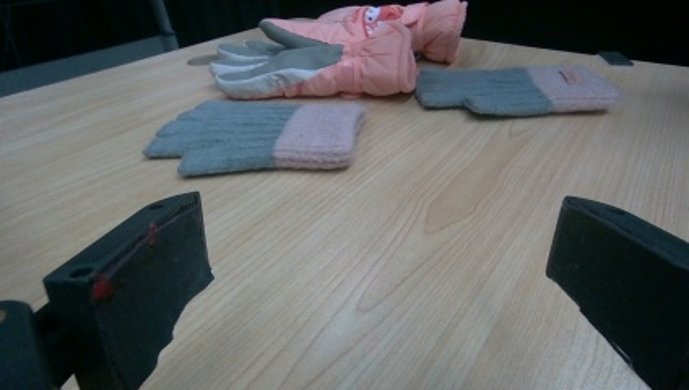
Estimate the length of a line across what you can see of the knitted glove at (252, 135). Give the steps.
Actual size ≈ 15.4 cm
Edges: (152, 141), (359, 130)
Apparent size = √((359 − 152)² + (141 − 130)²) = 207 px
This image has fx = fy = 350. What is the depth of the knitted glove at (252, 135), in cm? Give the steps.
Distance from the camera = focal length × actual size ÷ apparent size = 350 × 15.4 ÷ 207 = 26.0 cm
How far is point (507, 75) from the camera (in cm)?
31.7
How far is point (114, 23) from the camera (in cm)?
139.3
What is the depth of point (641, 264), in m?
0.064
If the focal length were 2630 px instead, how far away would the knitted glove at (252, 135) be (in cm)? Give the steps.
Distance from the camera = focal length × actual size ÷ apparent size = 2630 × 15.4 ÷ 207 = 195.7 cm
